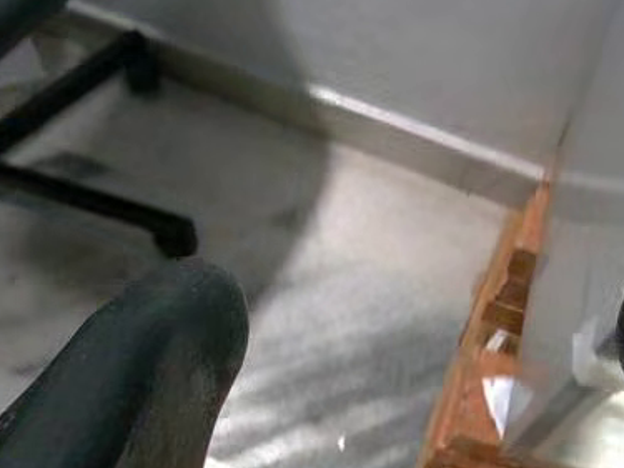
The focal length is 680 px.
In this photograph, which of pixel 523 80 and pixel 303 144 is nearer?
pixel 523 80

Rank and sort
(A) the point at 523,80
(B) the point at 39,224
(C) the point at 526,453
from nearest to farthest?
(C) the point at 526,453 → (A) the point at 523,80 → (B) the point at 39,224

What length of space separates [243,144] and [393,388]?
0.41 meters

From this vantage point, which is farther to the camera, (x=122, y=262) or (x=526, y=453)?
(x=122, y=262)

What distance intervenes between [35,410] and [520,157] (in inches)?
33.99

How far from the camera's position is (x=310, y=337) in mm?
846

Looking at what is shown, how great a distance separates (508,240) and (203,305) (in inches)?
31.29

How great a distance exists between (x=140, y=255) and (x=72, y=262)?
0.09 m

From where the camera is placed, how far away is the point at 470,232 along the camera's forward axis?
909 mm

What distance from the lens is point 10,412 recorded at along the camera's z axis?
2.61 inches

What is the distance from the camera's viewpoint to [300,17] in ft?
2.79

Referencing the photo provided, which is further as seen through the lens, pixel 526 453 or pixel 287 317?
pixel 287 317

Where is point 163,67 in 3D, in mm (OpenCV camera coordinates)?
(-212, -241, 1028)

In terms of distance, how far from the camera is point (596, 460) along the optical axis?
1.709 feet

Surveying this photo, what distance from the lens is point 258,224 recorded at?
3.029 ft

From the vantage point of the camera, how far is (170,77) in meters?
1.04

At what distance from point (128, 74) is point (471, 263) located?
1.838ft

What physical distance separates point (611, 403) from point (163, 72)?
2.556 ft

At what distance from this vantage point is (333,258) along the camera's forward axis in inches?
35.28

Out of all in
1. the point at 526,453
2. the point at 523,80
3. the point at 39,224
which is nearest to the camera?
the point at 526,453

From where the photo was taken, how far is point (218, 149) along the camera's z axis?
0.98m

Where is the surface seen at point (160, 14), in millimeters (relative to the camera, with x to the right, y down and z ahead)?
(-200, -294, 953)

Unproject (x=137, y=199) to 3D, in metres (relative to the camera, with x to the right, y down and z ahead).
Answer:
(-0.231, -0.046, 0.947)
